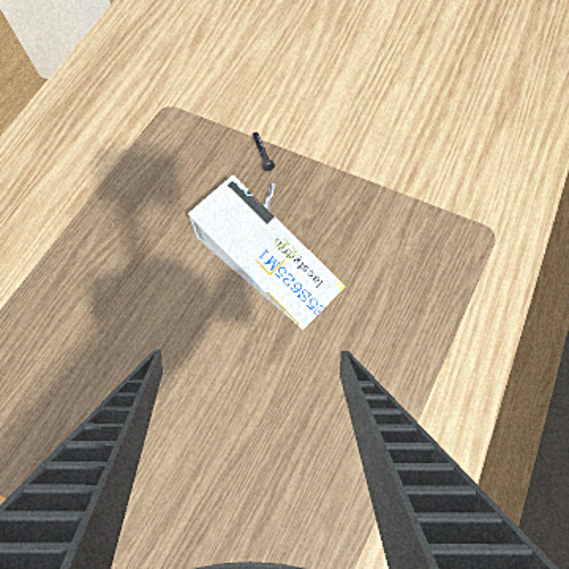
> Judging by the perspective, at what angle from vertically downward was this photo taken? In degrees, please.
Around 25 deg
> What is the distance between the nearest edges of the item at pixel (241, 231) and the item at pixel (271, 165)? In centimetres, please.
Around 3.8 centimeters
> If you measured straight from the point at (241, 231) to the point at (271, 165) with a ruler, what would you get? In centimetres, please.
Around 8.5 centimeters
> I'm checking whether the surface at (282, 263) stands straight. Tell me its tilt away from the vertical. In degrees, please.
Around 73 deg
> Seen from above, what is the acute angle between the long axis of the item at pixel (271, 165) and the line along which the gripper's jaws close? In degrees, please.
Around 73 deg
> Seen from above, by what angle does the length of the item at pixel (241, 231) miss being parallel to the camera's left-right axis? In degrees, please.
Around 43 deg
